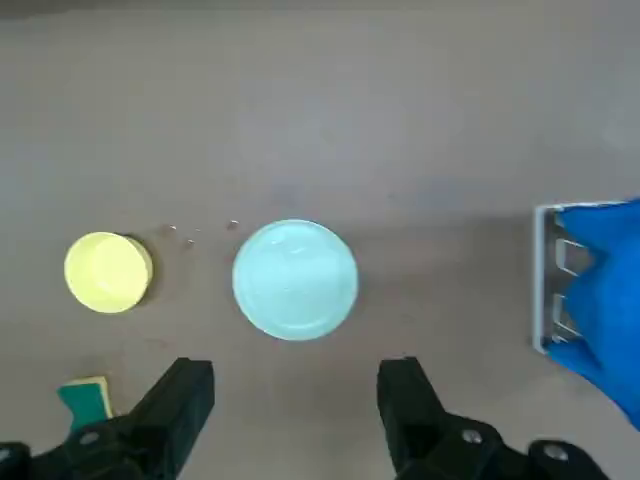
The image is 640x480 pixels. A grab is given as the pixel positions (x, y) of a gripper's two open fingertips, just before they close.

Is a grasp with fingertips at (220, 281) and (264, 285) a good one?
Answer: Yes

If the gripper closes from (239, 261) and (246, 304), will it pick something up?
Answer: No

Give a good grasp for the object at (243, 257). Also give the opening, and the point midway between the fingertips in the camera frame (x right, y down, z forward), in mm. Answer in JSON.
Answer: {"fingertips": [[329, 291], [359, 302]], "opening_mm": 48, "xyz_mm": [32, 80, 590]}

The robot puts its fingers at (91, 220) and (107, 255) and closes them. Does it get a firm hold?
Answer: Yes

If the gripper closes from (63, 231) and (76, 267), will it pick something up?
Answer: No

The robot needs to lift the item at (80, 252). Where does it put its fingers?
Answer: [[64, 252], [104, 268]]

